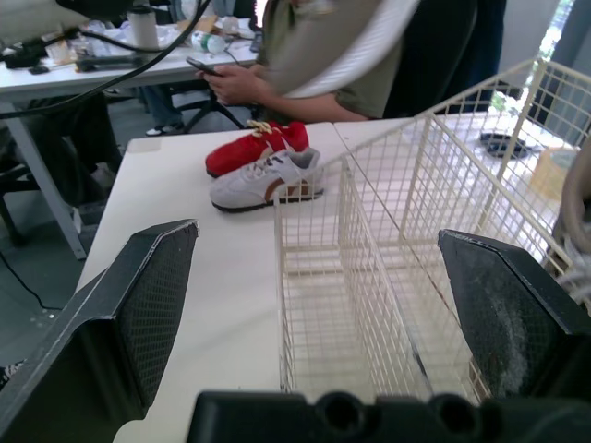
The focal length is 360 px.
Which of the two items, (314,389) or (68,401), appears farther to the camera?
(314,389)

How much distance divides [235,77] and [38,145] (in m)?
0.869

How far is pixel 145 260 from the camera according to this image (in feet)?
0.230

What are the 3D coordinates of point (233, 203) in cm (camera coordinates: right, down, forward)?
(-8.1, -2.2, 46.8)

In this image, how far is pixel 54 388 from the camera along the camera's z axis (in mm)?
55

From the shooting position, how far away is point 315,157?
1.635ft

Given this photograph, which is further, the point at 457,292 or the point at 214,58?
the point at 214,58

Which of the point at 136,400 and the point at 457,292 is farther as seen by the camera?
the point at 457,292

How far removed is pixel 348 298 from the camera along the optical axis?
1.134 ft

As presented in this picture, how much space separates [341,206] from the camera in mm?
371

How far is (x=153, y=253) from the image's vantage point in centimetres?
7.3

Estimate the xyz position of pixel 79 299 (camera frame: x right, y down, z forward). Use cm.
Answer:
(-3.8, 1.4, 6.2)

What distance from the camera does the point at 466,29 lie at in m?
0.787

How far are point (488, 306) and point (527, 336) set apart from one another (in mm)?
12

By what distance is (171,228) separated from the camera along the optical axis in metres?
0.087

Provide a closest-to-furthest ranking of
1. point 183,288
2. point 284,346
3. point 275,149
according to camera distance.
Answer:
point 183,288, point 284,346, point 275,149

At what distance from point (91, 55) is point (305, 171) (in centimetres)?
92.0

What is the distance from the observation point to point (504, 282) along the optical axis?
0.073 metres

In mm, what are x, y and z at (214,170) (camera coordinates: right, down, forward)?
(-119, -73, 529)

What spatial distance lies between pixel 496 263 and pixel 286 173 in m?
0.406

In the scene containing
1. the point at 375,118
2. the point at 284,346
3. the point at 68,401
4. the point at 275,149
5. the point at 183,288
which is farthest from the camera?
the point at 375,118

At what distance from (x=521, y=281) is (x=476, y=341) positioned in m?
0.022

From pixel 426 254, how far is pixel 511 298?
31.8cm
